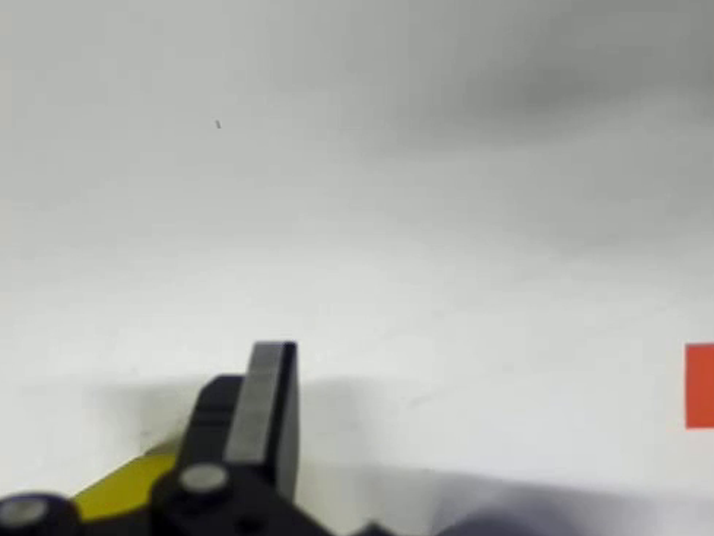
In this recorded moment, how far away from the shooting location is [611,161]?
203mm

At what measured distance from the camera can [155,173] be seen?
0.265 m

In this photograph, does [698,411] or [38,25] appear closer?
[698,411]

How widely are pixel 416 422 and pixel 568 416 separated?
1.54 inches

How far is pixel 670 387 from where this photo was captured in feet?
0.687

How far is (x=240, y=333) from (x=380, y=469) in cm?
5.1

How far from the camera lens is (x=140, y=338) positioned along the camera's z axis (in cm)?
28.4

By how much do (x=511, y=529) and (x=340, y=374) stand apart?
0.056 m

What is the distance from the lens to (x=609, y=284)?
8.28 inches

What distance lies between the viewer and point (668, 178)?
199mm

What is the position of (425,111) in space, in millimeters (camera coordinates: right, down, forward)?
(15, -35, 221)

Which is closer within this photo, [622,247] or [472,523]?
[622,247]

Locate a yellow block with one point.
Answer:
[124, 487]

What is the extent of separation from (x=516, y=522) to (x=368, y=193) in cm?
8.5

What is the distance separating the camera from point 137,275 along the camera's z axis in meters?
0.278

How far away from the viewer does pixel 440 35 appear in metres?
0.215

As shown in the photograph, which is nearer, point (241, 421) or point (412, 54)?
point (241, 421)

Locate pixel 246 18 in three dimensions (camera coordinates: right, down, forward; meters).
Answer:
(-0.026, -0.060, 0.238)
